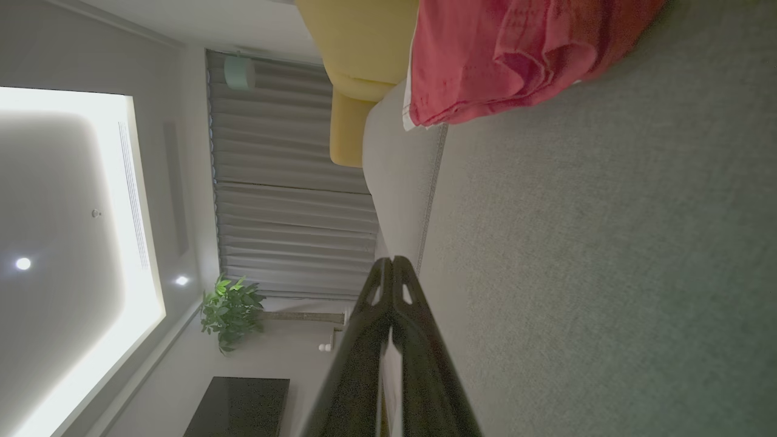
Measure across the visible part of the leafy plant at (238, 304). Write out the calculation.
Real size: about 75.1 cm
Endpoints: (207, 333), (257, 287)
Apparent size = sqrt((257 - 207)^2 + (333 - 287)^2) = 68 px
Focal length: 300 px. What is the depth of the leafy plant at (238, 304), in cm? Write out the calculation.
Depth = focal length * real size / apparent size = 300 * 75.1 / 68 = 331.3 cm
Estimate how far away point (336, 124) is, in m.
2.660
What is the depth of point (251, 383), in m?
2.781
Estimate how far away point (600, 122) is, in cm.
14.4
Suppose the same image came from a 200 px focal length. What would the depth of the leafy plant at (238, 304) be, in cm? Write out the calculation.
Depth = focal length * real size / apparent size = 200 * 75.1 / 68 = 220.9 cm
